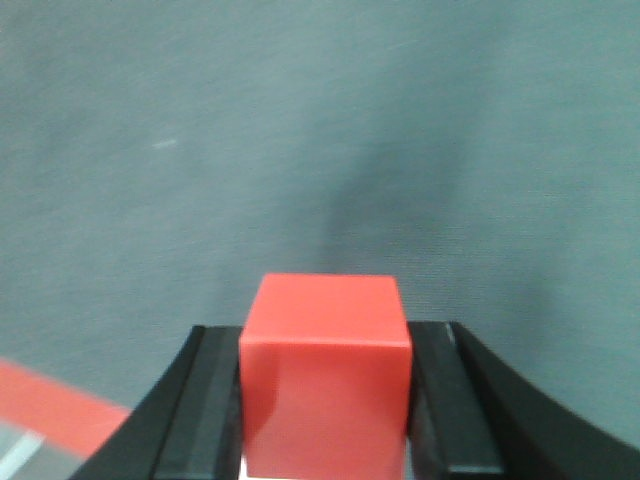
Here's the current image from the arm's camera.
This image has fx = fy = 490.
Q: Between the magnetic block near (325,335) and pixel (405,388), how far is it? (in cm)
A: 1.9 cm
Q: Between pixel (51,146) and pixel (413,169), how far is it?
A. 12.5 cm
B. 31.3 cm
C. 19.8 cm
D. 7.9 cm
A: C
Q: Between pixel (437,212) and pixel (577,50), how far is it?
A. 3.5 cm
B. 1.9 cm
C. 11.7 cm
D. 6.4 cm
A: C
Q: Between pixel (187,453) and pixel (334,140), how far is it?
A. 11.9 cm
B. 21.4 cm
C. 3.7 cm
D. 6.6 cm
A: B
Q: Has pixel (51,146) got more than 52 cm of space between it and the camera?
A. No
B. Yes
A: A
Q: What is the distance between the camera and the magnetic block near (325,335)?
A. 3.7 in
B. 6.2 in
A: A
